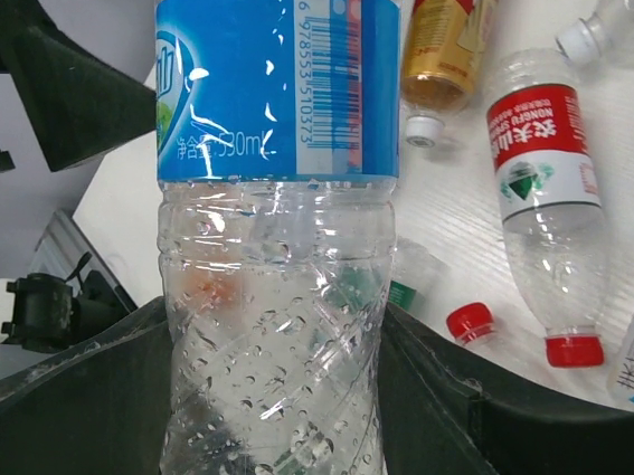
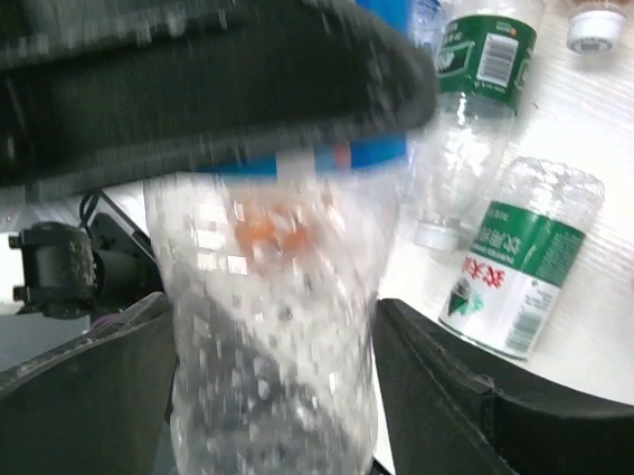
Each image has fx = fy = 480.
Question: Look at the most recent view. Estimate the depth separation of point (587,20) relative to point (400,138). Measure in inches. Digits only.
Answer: 9.1

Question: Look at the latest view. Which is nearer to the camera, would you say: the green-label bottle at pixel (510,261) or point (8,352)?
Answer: green-label bottle at pixel (510,261)

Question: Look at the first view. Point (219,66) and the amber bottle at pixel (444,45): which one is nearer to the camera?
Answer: point (219,66)

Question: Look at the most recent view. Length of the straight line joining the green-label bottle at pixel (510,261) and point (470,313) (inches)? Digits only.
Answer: 1.6

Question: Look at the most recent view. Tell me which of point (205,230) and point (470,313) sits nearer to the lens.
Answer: point (205,230)

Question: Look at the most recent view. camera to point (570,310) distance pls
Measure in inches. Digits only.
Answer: 13.9

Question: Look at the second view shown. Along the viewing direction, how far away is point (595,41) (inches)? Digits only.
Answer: 12.8

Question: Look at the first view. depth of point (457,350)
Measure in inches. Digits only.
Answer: 3.9

